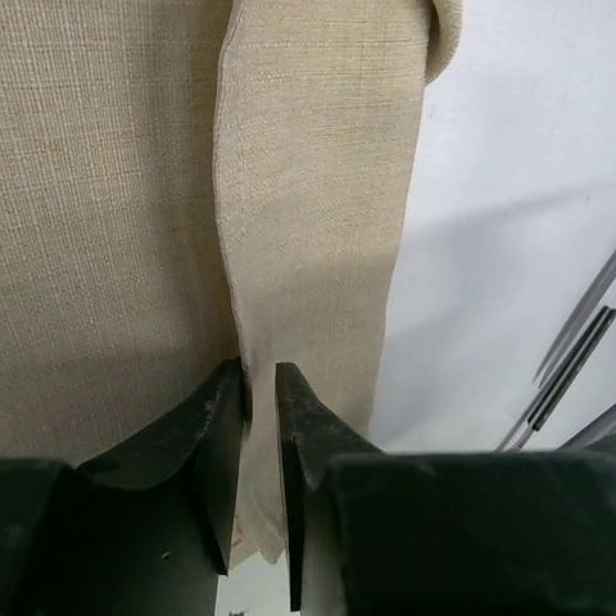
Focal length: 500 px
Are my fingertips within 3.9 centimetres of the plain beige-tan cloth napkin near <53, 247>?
No.
